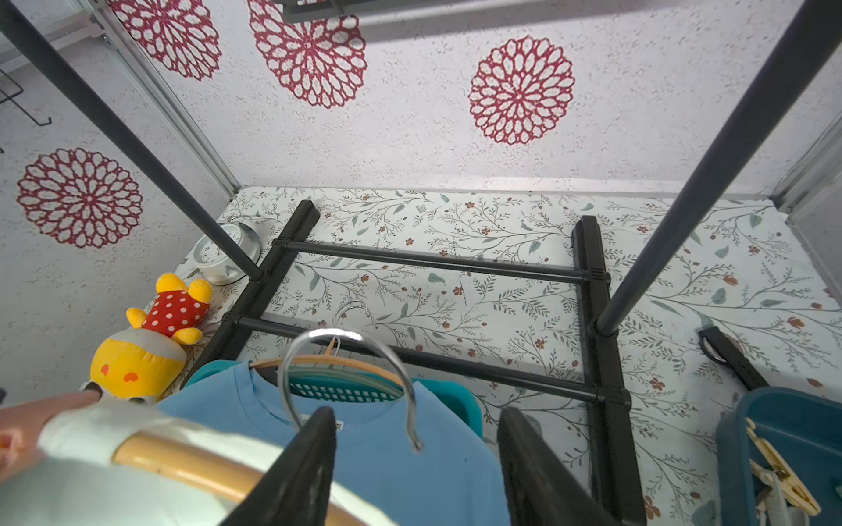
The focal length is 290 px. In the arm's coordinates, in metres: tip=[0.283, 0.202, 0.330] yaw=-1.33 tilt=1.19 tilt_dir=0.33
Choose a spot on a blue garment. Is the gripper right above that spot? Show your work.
Blue garment: pixel (437, 486)
Going straight down, the gripper lands at: (467, 488)
Error right in the picture ≈ -0.025 m
Error up in the picture ≈ 0.001 m
Picture right, in the arm's axes = (cos(yaw), sin(yaw)) = (cos(-1.33), sin(-1.33)) = (0.238, -0.971)
Picture up, in the arm's axes = (-sin(yaw), cos(yaw)) = (0.971, 0.238)
Move = error right × picture right + error up × picture up = -0.025 × (0.238, -0.971) + 0.001 × (0.971, 0.238) = (-0.005, 0.025) m
New position = tip + move = (0.283, 0.202) + (-0.005, 0.025) = (0.278, 0.227) m
Distance to move = √((-0.005)² + 0.025²) = 0.025 m
Lined up (within 0.02 m)? 0.025 ≥ 0.02, so no
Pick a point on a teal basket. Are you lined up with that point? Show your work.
Teal basket: pixel (314, 384)
Going straight down, the gripper lands at: (467, 488)
Error right in the picture ≈ -0.169 m
Error up in the picture ≈ 0.093 m
Picture right, in the arm's axes = (cos(yaw), sin(yaw)) = (cos(-1.33), sin(-1.33)) = (0.238, -0.971)
Picture up, in the arm's axes = (-sin(yaw), cos(yaw)) = (0.971, 0.238)
Move = error right × picture right + error up × picture up = -0.169 × (0.238, -0.971) + 0.093 × (0.971, 0.238) = (0.050, 0.186) m
New position = tip + move = (0.283, 0.202) + (0.050, 0.186) = (0.333, 0.388) m
Distance to move = √(0.050² + 0.186²) = 0.193 m
Lined up (within 0.02 m)? 0.193 ≥ 0.02, so no
